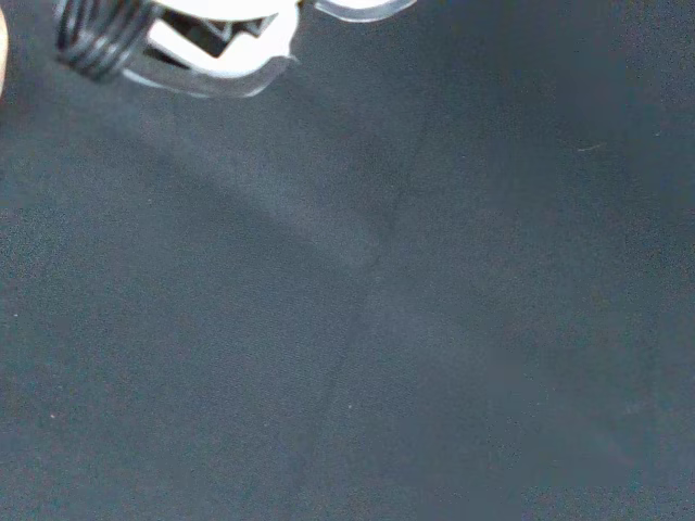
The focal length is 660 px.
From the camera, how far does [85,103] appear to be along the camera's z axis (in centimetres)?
29.7

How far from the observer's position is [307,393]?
0.32 meters

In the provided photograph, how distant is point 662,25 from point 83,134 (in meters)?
0.49

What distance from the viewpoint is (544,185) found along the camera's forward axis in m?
0.44

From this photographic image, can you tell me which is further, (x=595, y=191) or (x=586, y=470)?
(x=595, y=191)

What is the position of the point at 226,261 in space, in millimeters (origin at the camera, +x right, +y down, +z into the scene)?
(-59, 0, 315)

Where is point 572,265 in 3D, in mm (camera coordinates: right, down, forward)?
(146, 3, 439)

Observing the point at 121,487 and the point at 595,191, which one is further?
the point at 595,191

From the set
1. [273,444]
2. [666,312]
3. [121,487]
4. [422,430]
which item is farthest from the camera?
[666,312]

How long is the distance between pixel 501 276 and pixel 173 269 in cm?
20.1

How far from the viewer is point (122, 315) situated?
0.28 m

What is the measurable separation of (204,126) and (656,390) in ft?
1.13

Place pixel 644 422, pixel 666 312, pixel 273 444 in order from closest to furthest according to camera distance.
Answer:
1. pixel 273 444
2. pixel 644 422
3. pixel 666 312

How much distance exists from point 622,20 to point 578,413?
319 millimetres

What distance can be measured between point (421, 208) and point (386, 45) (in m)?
0.10

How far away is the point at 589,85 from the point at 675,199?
11.4cm

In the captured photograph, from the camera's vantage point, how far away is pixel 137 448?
27.7cm

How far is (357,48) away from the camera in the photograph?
38.5cm

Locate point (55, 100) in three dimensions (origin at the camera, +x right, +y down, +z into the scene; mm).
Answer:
(-128, -70, 291)

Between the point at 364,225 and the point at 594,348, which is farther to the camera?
the point at 594,348

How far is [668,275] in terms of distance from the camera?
0.49 m

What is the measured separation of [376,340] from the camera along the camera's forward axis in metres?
0.35

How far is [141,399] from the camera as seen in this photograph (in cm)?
28.2
